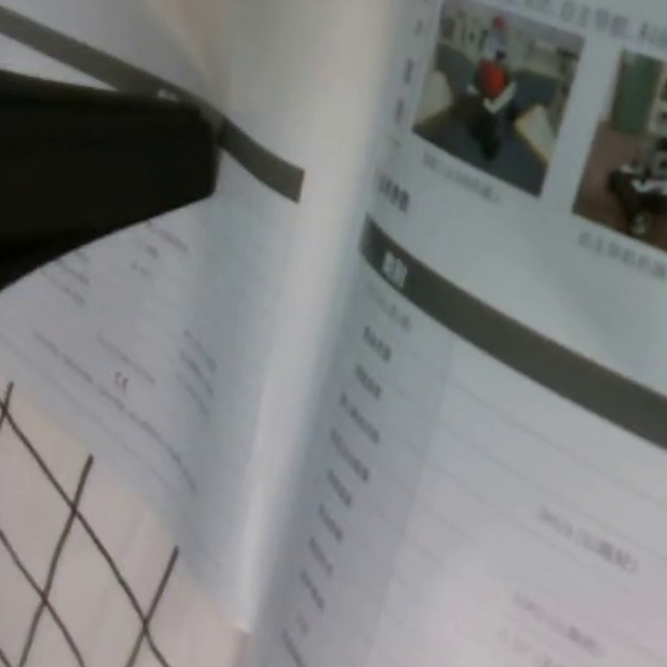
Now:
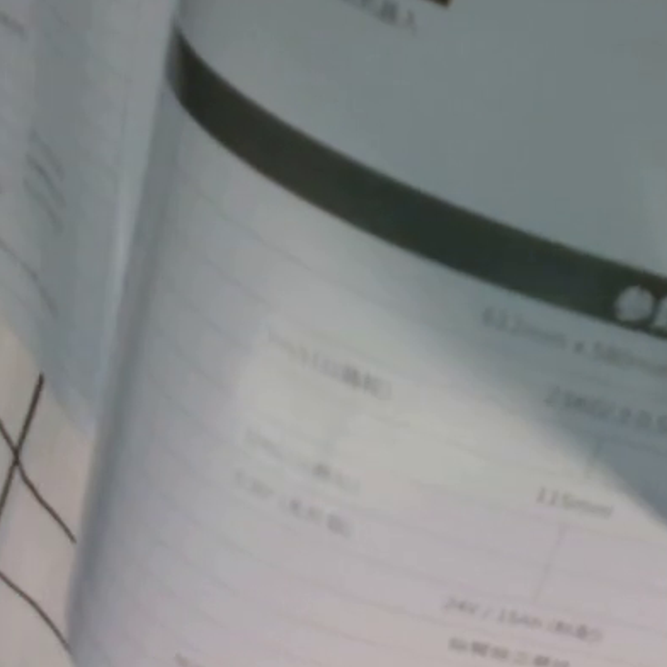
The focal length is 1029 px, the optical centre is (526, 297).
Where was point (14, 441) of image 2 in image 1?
[144, 611]
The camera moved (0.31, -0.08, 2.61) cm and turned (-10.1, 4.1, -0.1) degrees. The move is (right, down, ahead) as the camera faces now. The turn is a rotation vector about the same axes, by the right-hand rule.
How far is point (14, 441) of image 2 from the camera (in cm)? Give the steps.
In image 1: (144, 611)
Lens distortion: too large to triangulate
Estimated depth ≈ 25.5 cm
